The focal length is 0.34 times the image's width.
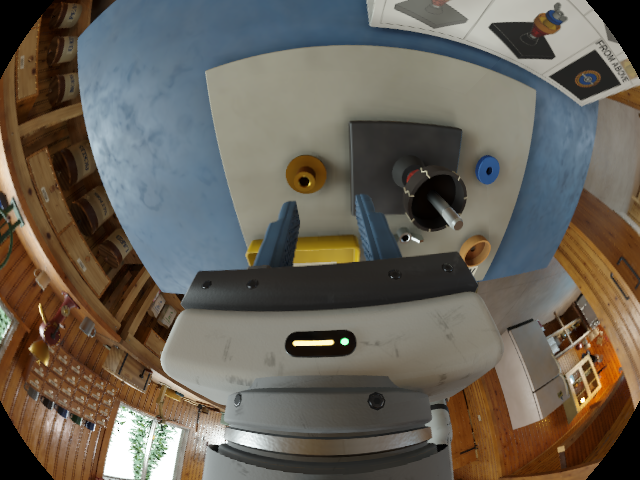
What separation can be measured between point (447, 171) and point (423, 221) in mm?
53

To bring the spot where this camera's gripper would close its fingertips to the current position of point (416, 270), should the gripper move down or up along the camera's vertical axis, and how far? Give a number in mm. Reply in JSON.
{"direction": "down", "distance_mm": 34}

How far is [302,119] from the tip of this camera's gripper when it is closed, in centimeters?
11.3

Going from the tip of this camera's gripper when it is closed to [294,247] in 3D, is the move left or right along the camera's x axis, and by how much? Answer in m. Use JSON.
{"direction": "left", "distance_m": 0.021}

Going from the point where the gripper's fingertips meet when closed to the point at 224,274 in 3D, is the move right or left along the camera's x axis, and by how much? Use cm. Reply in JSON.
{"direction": "left", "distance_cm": 4.4}

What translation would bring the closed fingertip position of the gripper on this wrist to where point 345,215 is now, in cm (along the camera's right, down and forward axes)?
(2.7, -0.8, 10.9)

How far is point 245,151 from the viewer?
0.731 ft

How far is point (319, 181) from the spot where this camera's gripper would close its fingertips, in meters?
0.088

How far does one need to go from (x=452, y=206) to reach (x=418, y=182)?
0.053 m

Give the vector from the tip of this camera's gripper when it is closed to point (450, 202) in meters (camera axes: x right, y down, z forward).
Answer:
(0.113, -0.010, 0.006)

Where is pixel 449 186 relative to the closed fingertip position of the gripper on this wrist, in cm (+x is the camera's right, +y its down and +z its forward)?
(10.7, -2.3, -0.3)

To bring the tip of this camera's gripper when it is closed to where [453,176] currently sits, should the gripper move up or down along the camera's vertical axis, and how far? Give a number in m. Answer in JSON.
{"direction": "up", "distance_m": 0.026}

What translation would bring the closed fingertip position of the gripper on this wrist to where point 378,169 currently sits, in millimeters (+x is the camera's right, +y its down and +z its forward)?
(57, -51, 53)

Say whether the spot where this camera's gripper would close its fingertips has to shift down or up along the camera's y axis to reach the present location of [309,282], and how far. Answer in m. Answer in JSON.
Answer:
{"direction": "down", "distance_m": 0.038}

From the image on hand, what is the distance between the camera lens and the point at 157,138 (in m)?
0.214

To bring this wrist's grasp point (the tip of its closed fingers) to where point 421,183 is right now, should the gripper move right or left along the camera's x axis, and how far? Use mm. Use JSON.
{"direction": "right", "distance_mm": 71}

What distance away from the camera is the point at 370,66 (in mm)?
165

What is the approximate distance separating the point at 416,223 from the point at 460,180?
0.052 m

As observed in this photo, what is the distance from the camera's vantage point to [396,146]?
7.84 inches

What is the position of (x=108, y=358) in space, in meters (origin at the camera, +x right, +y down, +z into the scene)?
(-1.373, 0.770, 0.755)
